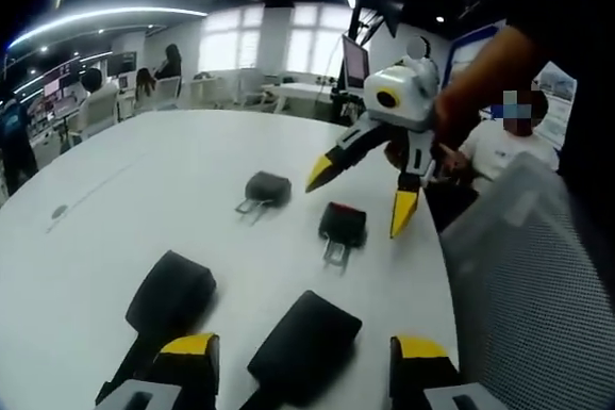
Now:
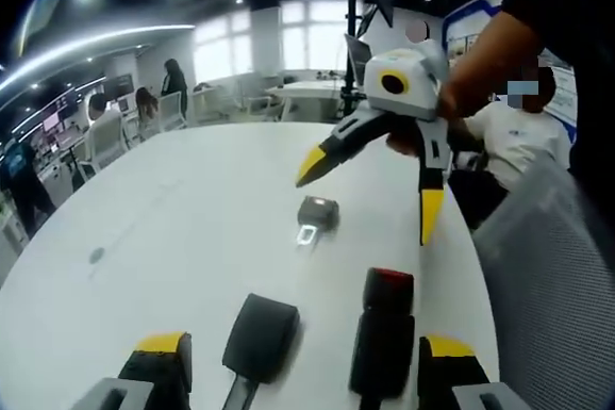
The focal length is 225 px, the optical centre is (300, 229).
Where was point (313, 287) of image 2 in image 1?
[244, 257]
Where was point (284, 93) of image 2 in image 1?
[280, 91]
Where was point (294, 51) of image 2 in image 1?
[298, 53]
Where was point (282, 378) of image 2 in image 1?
hidden
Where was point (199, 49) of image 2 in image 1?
[207, 38]
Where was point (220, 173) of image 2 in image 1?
[191, 148]
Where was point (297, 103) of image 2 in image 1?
[291, 103]
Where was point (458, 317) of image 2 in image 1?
[411, 316]
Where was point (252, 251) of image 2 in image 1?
[195, 217]
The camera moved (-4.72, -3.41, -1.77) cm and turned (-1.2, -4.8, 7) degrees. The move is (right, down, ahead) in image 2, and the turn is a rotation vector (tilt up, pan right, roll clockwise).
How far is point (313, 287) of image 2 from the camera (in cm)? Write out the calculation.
Same point in image 1: (244, 257)
Lens distortion: small
With the camera's turn undone = (244, 257) rotated by (1.2, 4.8, -7) degrees = (267, 257)
Shift in x = 267 - 313 = -46 px
Pixels from centre = 267 - 300 = -33 px
Depth = (focal length × move right - pixels from centre × move ahead) / shift = (225 × (-4.72) - (-33) × (-1.77)) / (-46) = (-1062 - 58.41) / (-46) = -1120.41 / (-46) = 24.4 cm
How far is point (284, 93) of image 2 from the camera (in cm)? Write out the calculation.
Same point in image 1: (280, 91)
Lens distortion: too large to triangulate
Estimated depth ≈ 203.2 cm
